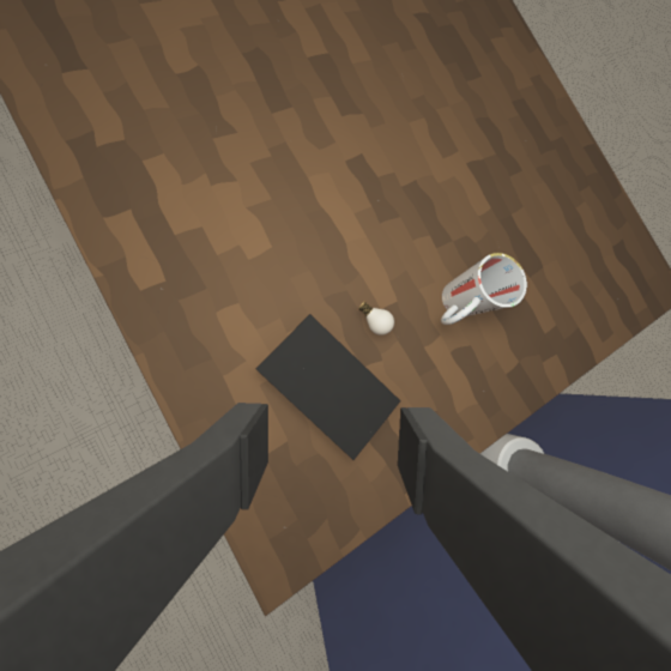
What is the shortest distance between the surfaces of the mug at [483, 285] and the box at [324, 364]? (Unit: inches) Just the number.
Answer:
4.8
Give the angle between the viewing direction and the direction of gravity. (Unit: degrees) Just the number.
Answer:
15
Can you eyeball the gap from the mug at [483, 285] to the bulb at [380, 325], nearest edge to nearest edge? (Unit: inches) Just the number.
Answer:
2.7
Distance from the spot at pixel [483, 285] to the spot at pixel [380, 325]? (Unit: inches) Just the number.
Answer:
7.5
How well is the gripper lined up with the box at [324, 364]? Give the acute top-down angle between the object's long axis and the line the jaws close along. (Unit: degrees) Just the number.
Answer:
41
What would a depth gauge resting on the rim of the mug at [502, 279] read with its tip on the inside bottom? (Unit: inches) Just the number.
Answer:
3.4
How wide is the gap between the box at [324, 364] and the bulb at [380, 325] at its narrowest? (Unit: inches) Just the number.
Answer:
1.8
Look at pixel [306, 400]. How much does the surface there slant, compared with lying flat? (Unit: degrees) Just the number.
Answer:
0
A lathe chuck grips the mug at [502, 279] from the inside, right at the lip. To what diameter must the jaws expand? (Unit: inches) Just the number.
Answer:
2.7
